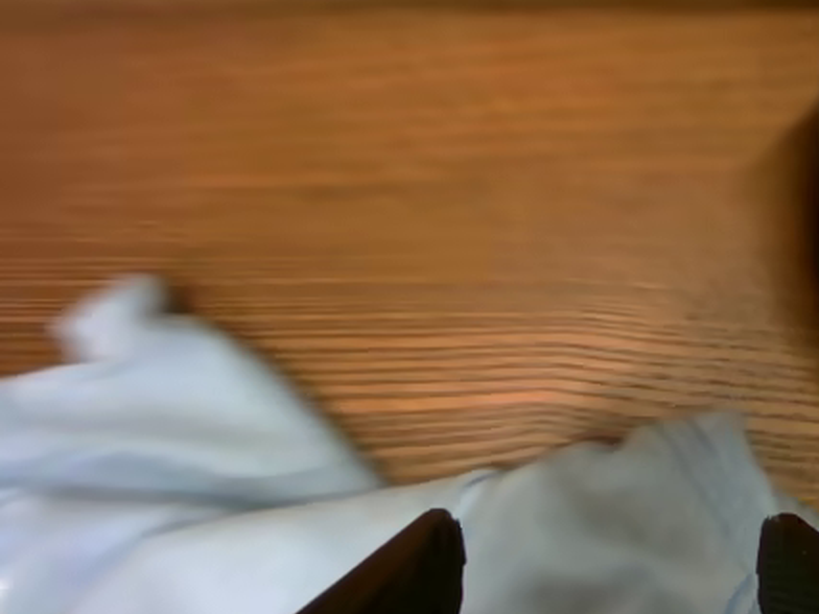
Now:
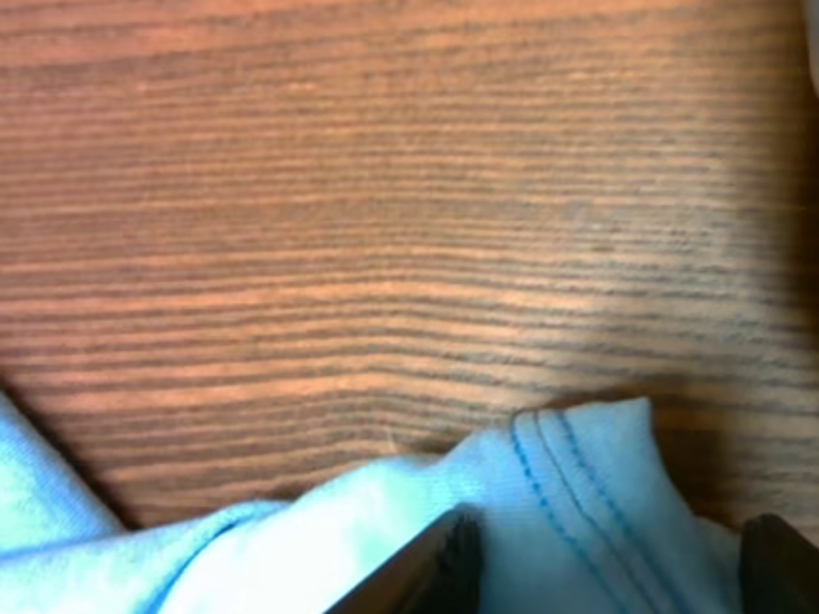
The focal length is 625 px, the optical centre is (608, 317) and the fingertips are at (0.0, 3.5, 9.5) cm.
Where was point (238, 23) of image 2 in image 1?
[447, 165]
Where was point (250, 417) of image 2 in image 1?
[462, 418]
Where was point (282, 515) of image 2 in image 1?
[512, 476]
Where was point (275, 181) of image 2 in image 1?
[475, 267]
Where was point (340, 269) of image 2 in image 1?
[521, 325]
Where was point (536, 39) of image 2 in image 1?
[643, 186]
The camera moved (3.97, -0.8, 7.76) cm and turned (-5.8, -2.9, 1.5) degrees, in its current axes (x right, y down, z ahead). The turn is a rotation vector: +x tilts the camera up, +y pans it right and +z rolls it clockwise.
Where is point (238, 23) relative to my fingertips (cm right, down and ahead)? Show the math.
In image 1: (447, 165)
Lens distortion: small
With the camera's turn undone = (447, 165) rotated by (5.8, 2.9, -1.5) degrees = (471, 102)
Disparity in x = 471 - 238 = 233 px
Pixels from centre = 471 - 608 = -137 px
Depth = (focal length * move right - pixels from centre * move ahead) / disparity = (625 * 3.97 - (-137) * 7.76) / 233 = (2481.25 - (-1063.12)) / 233 = 3544.37 / 233 = 15.2 cm
Right of the camera = (x - centre x) * depth / focal length = (238 - 608) * 15.2 / 625 = -9.0 cm
Down from the camera = (y - centre y) * depth / focal length = (23 - 317) * 15.2 / 625 = -7.2 cm
From the fingertips = (right, down, depth) - fingertips = (-9.0, -7.2, 15.2) - (0.0, 3.5, 9.5) = (-9.0, -10.7, 5.7) cm
Would the fingertips close on that exact spot? no
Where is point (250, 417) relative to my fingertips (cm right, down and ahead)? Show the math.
In image 1: (462, 418)
Lens distortion: small
With the camera's turn undone = (462, 418) rotated by (5.8, 2.9, -1.5) degrees = (498, 356)
Disparity in x = 498 - 250 = 248 px
Pixels from centre = 498 - 608 = -110 px
Depth = (focal length * move right - pixels from centre * move ahead) / disparity = (625 * 3.97 - (-110) * 7.76) / 248 = (2481.25 - (-853.6)) / 248 = 3334.85 / 248 = 13.4 cm
Right of the camera = (x - centre x) * depth / focal length = (250 - 608) * 13.4 / 625 = -7.7 cm
Down from the camera = (y - centre y) * depth / focal length = (417 - 317) * 13.4 / 625 = 2.1 cm
From the fingertips = (right, down, depth) - fingertips = (-7.7, 2.1, 13.4) - (0.0, 3.5, 9.5) = (-7.7, -1.4, 3.9) cm
Would the fingertips close on that exact spot? no
